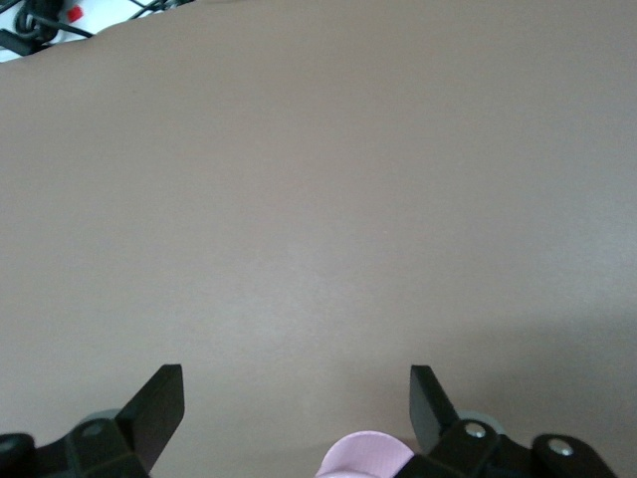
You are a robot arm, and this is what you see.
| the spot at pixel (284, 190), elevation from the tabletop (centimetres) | 0 |
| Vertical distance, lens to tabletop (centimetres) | 32 |
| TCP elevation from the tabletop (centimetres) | 15 |
